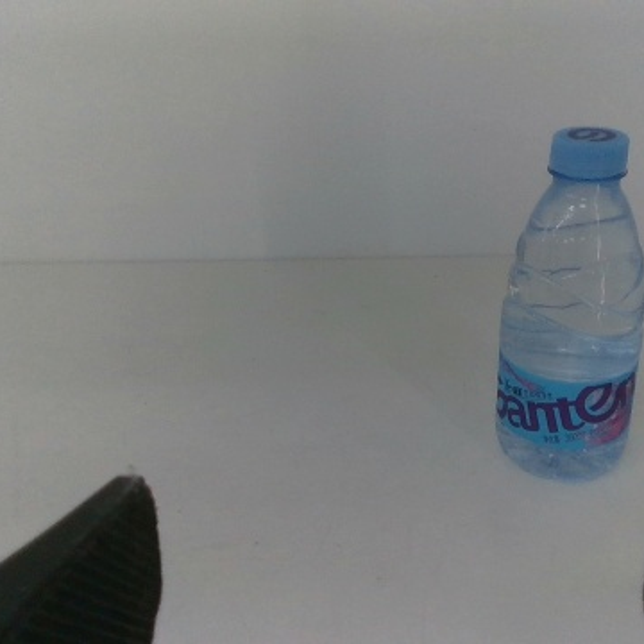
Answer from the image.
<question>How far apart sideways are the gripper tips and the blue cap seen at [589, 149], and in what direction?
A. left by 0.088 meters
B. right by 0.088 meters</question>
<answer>B. right by 0.088 meters</answer>
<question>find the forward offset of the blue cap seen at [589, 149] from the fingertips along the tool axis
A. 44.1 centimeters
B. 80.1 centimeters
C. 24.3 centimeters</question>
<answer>C. 24.3 centimeters</answer>
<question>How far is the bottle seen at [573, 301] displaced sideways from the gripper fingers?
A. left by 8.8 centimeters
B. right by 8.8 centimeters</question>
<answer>B. right by 8.8 centimeters</answer>
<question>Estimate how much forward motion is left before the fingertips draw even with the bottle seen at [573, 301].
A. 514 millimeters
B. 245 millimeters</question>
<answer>B. 245 millimeters</answer>
